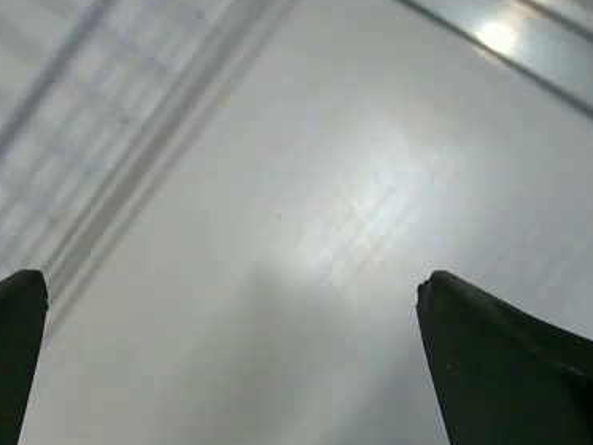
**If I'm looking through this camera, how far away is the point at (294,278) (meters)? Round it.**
The z-distance from the camera to the point at (294,278) is 0.28m.

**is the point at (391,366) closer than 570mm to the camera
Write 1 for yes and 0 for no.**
1

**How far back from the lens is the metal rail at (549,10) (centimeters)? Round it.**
From the lens, the metal rail at (549,10) is about 28cm away.

